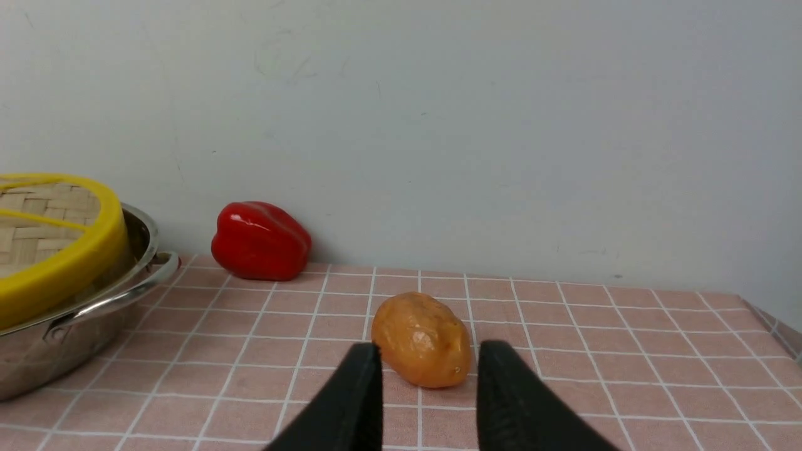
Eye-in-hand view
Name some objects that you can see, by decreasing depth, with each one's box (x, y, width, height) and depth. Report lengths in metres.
red bell pepper: [211, 202, 100, 79], 0.542 m
yellow woven basket: [0, 174, 135, 157], 0.411 m
metal bowl: [0, 204, 180, 197], 0.373 m

